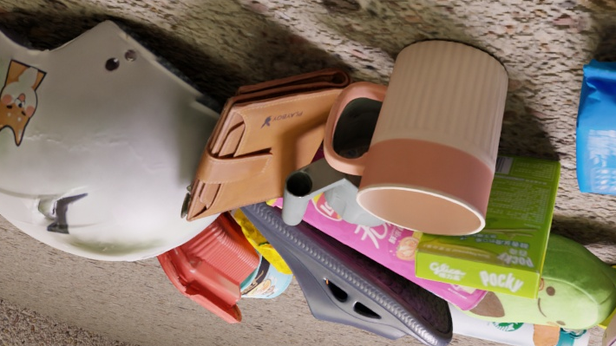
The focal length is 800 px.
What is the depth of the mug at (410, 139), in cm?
52.6
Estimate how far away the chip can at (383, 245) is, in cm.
72.1
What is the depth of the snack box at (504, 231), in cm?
59.3
